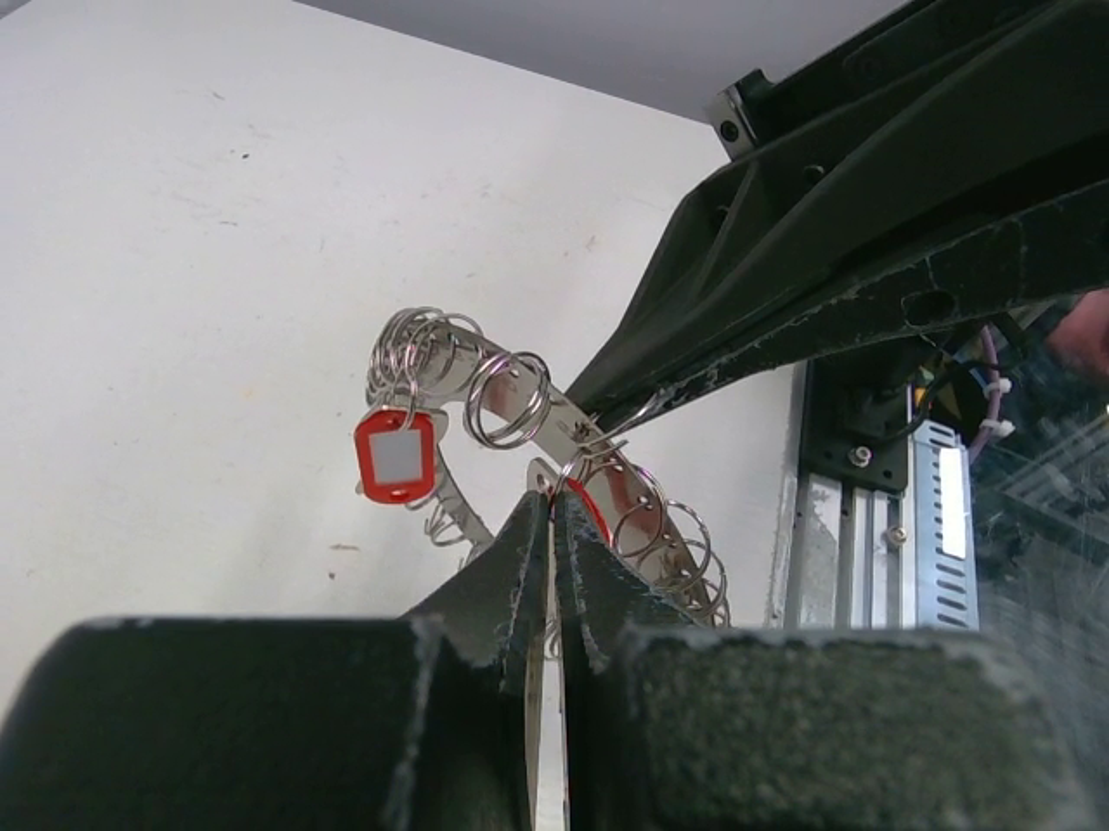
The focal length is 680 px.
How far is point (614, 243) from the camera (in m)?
0.523
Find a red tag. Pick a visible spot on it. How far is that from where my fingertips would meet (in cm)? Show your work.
Where the fingertips would meet: pixel (555, 504), depth ~ 14.9 cm
Red tag: pixel (394, 457), depth ~ 18.1 cm
Forward = object depth - fingertip depth = 18.1 - 14.9 = 3.2 cm
Right of the fingertips ~ -4.3 cm
Down from the fingertips ~ -0.9 cm
Distance = sqrt(forward**2 + right**2 + down**2) = sqrt(3.2**2 + (-4.3)**2 + (-0.9)**2) = 5.4 cm
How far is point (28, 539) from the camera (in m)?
0.343
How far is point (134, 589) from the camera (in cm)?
33.8
